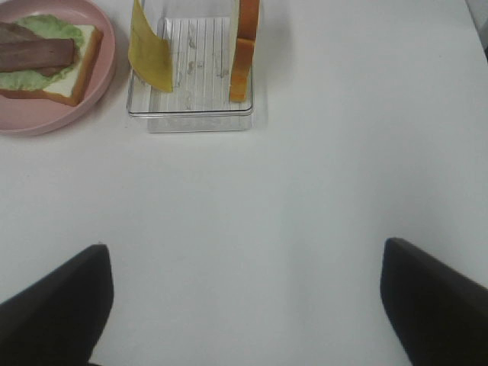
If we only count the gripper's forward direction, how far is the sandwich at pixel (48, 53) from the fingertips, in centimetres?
approx. 37.3 cm

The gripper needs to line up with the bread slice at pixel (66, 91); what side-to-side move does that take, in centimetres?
left: 19.6 cm

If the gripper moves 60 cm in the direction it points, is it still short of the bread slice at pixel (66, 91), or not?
no

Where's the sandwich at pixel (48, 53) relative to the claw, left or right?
left

